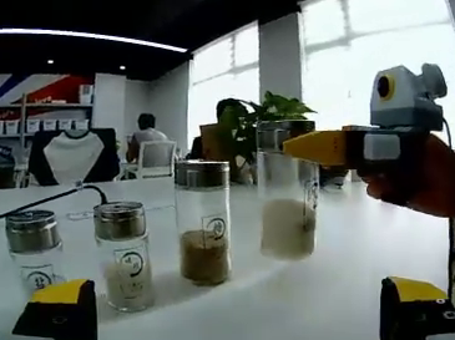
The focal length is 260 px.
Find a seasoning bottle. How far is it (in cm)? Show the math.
Position in the image: (202, 181)
Edge pixels: (177, 223), (228, 222)
Apparent span = sqrt((228 - 177)^2 + (223 - 222)^2) = 51 px
True span ≈ 4.9 cm
Distance = focal length * true span / apparent span = 260 * 4.9 / 51 = 25.0 cm
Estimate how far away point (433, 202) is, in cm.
20.8
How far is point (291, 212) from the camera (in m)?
0.210
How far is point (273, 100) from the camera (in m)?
1.009
